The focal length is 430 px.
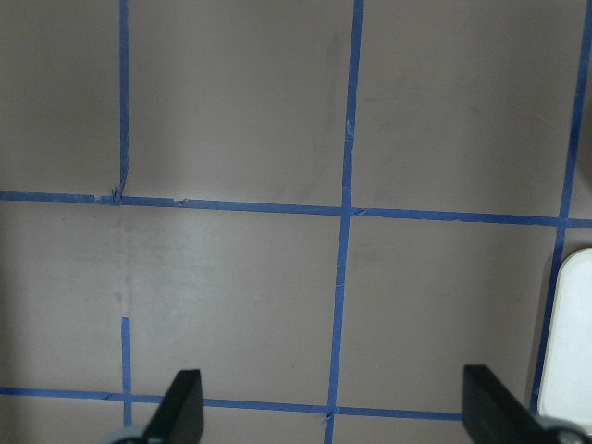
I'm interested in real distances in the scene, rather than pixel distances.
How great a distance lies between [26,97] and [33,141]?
0.05 m

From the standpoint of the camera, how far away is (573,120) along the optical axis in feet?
1.49

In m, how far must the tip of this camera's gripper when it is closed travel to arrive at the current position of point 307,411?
0.39

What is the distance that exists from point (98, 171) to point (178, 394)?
40.7cm

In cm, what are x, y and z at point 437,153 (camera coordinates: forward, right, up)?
(46.3, 15.1, 7.4)

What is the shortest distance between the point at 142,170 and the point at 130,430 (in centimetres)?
31.7

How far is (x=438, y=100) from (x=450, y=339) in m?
0.27

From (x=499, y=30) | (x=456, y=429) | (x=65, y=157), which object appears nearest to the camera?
(x=499, y=30)

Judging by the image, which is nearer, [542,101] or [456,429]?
[542,101]

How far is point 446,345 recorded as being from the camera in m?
0.50

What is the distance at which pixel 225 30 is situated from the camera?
44.7 centimetres

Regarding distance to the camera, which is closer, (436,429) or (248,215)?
(248,215)

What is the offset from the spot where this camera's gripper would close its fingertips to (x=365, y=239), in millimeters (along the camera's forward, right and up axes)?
(320, 64, 39)

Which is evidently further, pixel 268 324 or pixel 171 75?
pixel 268 324

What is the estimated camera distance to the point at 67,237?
486mm

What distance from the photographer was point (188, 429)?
0.420 feet

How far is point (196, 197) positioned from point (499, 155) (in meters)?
0.33

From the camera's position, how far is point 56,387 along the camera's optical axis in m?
0.52

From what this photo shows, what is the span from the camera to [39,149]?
18.55 inches

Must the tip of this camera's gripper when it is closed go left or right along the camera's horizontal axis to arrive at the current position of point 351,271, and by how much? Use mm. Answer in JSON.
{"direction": "right", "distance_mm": 49}

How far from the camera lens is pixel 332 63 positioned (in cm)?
45.0

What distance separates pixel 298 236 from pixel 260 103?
150 mm

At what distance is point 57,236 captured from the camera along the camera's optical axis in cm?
48.6

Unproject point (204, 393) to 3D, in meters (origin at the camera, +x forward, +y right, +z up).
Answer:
(0.514, -0.111, -0.205)

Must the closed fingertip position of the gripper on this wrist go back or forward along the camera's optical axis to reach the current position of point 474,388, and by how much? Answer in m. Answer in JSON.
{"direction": "back", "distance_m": 0.026}

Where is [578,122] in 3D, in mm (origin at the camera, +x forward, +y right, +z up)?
(454, 298, 106)

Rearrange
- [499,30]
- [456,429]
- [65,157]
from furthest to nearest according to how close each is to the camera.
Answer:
1. [456,429]
2. [65,157]
3. [499,30]
